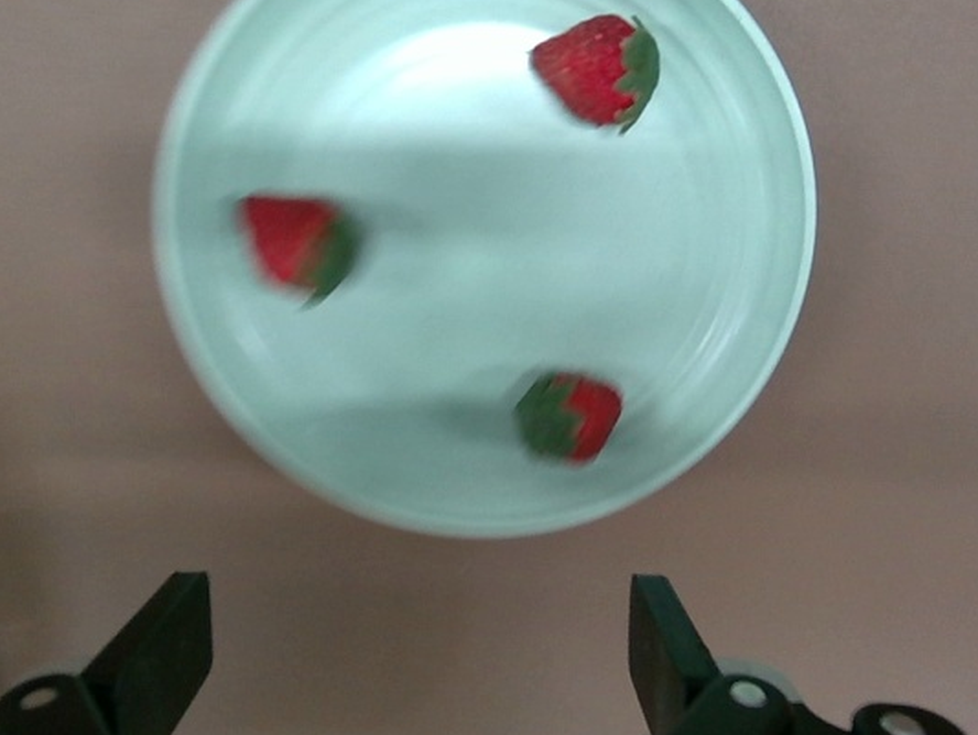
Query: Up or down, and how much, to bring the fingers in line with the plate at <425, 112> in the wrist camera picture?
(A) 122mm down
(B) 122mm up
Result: B
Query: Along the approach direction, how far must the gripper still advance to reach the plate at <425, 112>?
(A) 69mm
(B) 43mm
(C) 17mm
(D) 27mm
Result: A
